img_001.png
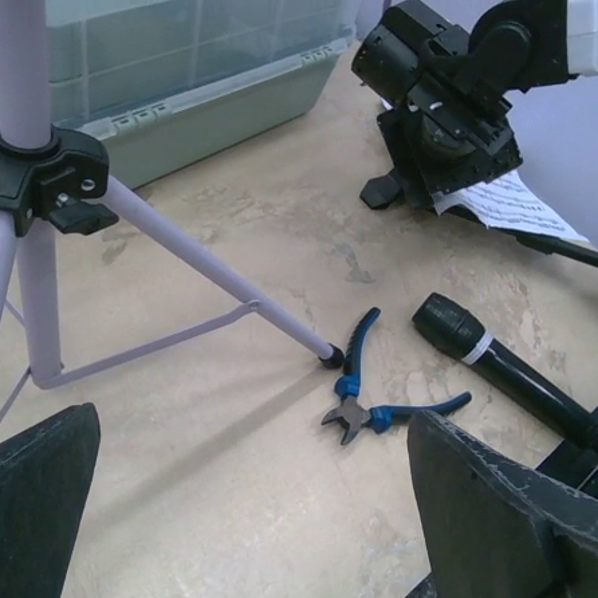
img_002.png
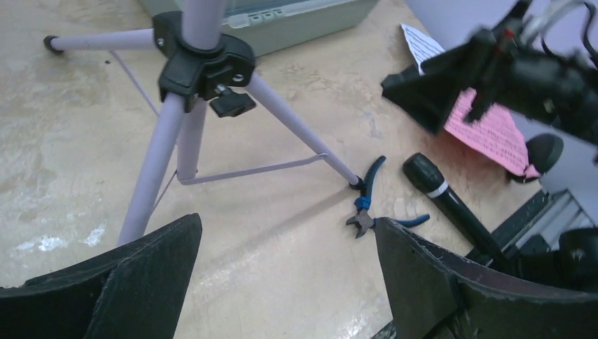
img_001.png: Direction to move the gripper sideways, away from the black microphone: left.
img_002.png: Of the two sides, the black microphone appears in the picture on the right.
